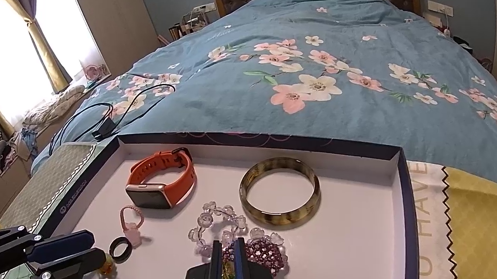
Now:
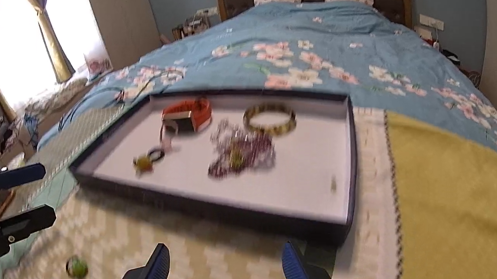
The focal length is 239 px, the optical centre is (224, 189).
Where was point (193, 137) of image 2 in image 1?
[169, 216]
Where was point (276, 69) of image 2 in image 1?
[284, 76]
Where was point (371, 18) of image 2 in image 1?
[379, 6]
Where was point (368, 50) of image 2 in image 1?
[383, 43]
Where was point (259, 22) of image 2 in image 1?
[260, 15]
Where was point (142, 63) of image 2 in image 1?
[135, 70]
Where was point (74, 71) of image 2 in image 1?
[71, 79]
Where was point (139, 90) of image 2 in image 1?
[129, 105]
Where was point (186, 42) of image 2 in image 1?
[182, 42]
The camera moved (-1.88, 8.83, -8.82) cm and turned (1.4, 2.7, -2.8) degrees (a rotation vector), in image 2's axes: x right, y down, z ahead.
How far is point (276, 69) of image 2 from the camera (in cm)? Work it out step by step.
Match in image 1: (284, 76)
Lens distortion: too large to triangulate
Depth ≈ 52.6 cm
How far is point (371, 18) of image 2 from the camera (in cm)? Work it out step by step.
Match in image 1: (379, 6)
Lens distortion: too large to triangulate
Depth ≈ 106.8 cm
